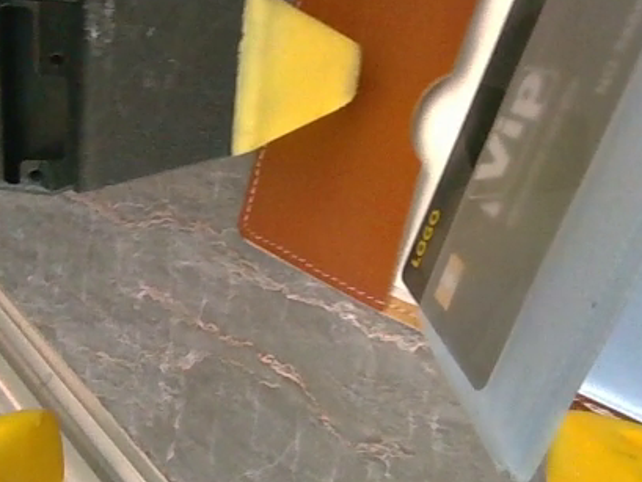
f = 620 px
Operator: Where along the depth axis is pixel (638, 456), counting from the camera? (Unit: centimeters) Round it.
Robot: It's about 8 cm away.
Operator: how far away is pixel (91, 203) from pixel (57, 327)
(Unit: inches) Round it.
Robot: They're about 2 in apart.
